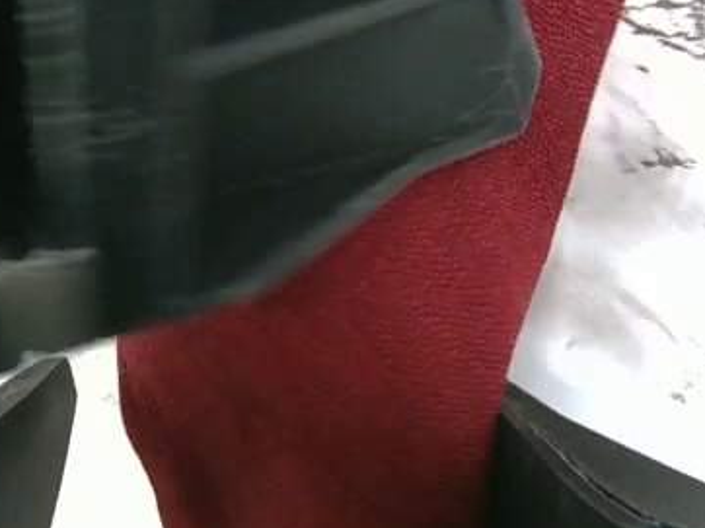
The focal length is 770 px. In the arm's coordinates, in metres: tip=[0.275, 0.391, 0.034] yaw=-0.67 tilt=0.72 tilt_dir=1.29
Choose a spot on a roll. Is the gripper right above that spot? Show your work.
Roll: pixel (361, 451)
Where the gripper would land: (256, 378)
Error right in the picture ≈ 0.026 m
Error up in the picture ≈ 0.000 m
Picture right, in the arm's axes = (cos(yaw), sin(yaw)) = (cos(-0.67), sin(-0.67)) = (0.784, -0.621)
Picture up, in the arm's axes = (-sin(yaw), cos(yaw)) = (0.621, 0.784)
Move = error right · picture right + error up · picture up = 0.026 · (0.784, -0.621) + 0.000 · (0.621, 0.784) = (0.020, -0.016) m
Goal = tip + move = (0.275, 0.391) + (0.020, -0.016) = (0.295, 0.375) m
Length of the move = √(0.020² + (-0.016)²) = 0.026 m
Lined up (within 0.02 m)? 0.026 ≥ 0.02, so no
